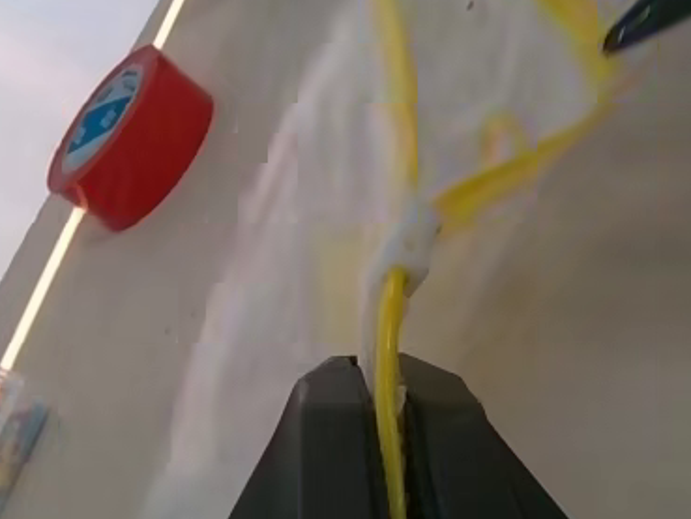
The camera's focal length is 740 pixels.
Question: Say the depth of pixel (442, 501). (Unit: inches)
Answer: 2.5

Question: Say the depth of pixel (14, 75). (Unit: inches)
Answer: 29.4

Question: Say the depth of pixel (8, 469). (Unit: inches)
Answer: 14.1

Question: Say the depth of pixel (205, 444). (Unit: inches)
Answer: 10.3

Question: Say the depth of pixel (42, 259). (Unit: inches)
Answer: 21.2

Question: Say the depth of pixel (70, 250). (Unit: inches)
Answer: 19.7

